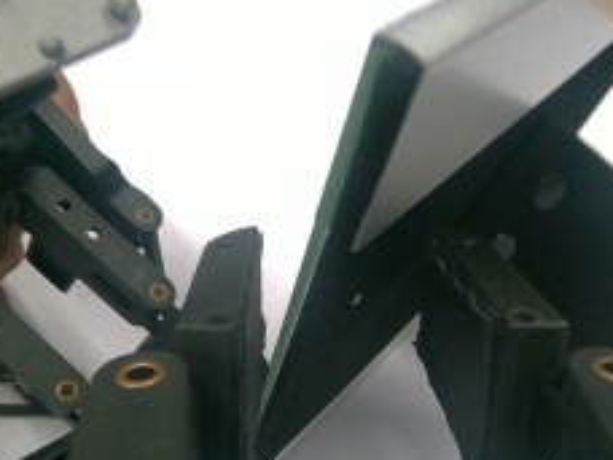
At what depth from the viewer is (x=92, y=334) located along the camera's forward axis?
0.695 ft

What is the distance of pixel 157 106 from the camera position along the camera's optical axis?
320mm

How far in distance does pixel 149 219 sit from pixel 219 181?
0.377 feet

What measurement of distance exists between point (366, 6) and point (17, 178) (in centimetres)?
34.0

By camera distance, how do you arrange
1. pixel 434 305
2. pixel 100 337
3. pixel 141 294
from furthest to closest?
pixel 100 337 → pixel 141 294 → pixel 434 305

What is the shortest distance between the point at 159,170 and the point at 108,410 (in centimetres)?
23.1

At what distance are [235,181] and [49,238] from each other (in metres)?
0.130

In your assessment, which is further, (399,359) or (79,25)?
(399,359)

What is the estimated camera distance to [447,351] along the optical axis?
87 millimetres

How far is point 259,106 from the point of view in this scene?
1.068 feet

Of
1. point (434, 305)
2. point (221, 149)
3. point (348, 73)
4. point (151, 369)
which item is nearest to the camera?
point (151, 369)

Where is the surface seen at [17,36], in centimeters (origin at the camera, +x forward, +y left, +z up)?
(9.8, 4.9, 3.3)

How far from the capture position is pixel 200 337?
0.070m

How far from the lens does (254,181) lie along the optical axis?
27.9cm

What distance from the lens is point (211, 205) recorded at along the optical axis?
265 millimetres

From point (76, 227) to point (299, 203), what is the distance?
13.2cm

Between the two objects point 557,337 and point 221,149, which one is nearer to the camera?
point 557,337

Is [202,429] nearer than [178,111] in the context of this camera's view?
Yes

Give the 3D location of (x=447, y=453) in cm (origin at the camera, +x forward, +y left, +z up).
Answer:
(18.7, -4.5, -7.1)

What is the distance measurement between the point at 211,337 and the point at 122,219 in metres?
0.101

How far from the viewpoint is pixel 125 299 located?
16.2 centimetres

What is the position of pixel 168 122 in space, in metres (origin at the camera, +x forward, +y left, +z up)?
(0.309, 0.074, 0.057)

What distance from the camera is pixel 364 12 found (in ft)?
1.378
